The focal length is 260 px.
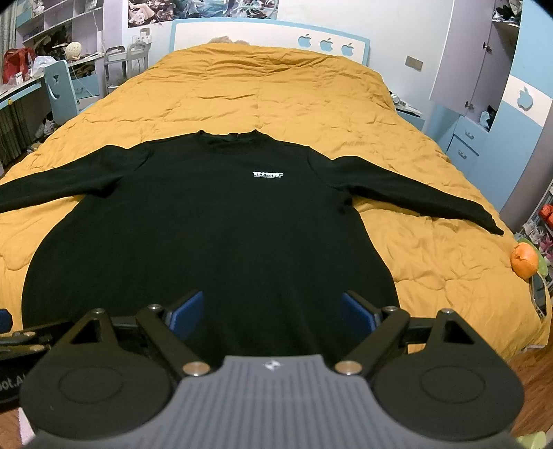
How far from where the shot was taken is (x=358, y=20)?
138.7cm

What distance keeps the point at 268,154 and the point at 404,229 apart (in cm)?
37.7

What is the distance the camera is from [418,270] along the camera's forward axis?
1.350 ft

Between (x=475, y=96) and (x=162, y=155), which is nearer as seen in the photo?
(x=162, y=155)

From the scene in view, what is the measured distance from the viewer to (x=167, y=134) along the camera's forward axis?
708mm

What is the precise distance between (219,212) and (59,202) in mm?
381

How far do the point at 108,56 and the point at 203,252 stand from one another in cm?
194.5

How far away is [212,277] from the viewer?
0.35 metres

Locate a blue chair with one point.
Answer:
(62, 90)

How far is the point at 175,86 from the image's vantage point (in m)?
1.13

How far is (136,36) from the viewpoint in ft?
4.70

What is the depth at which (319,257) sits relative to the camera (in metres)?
0.41

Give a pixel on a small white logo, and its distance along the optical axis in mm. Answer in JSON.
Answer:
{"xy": [268, 175], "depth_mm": 566}

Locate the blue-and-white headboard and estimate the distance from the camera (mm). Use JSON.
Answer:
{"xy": [270, 35], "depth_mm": 1523}

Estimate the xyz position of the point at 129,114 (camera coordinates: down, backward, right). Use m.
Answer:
(-0.456, -0.804, -0.564)

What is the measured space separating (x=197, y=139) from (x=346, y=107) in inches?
31.26

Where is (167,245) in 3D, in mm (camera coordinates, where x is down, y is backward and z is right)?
(19, -379, -168)

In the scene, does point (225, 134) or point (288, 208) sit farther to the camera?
point (225, 134)

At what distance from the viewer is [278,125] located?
81.6cm
